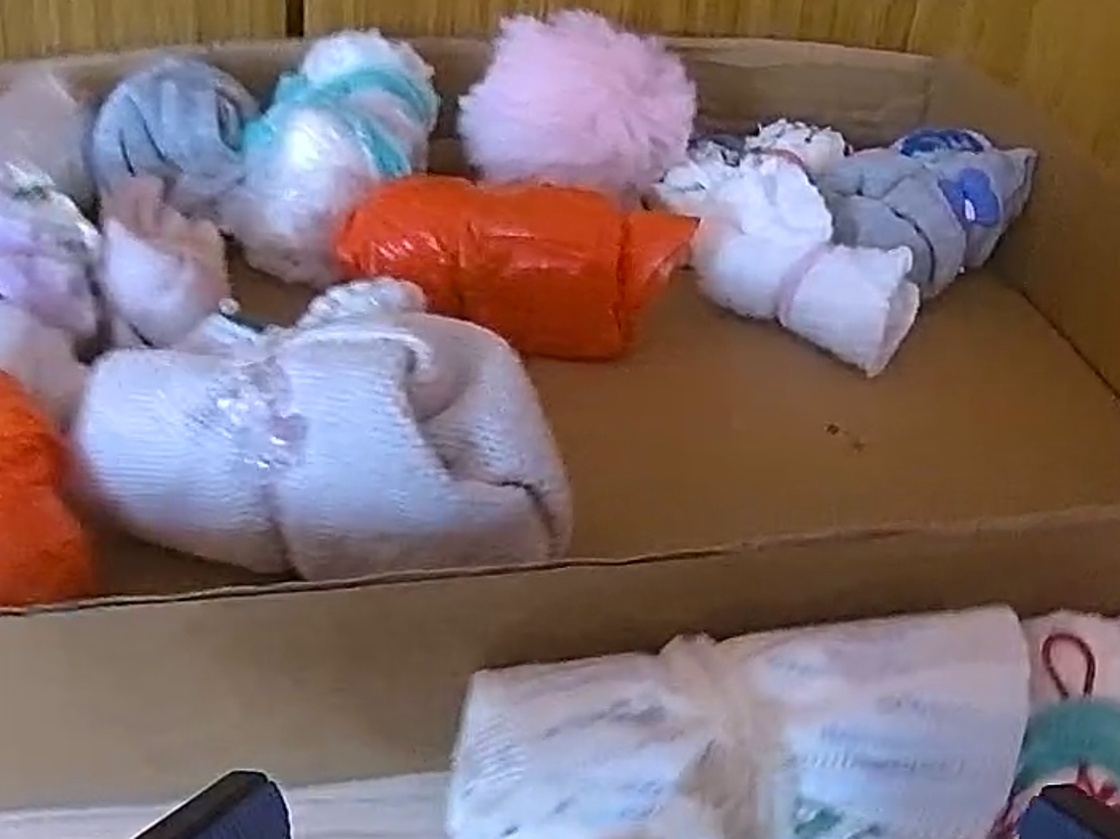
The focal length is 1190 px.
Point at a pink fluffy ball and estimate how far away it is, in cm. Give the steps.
Location: (581, 102)
Endpoints: (473, 88), (695, 115)
Span in pixels = √((695 - 473)² + (115 - 88)²) = 224 px
True span ≈ 6.2 cm
Distance = focal length × true span / span in pixels = 1190 × 6.2 / 224 = 32.9 cm
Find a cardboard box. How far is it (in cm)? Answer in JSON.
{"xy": [1085, 426], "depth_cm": 28.9}
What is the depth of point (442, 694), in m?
0.178
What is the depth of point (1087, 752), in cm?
17.5
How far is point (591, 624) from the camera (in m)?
0.175
